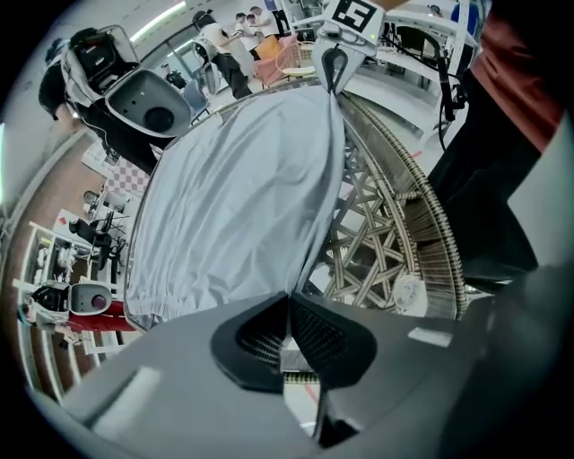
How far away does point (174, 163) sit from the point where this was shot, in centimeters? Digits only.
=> 30.0
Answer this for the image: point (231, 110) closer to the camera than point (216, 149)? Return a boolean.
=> False
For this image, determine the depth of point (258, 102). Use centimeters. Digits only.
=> 26.5
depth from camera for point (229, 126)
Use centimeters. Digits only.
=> 26.8
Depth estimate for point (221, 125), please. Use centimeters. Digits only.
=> 28.1
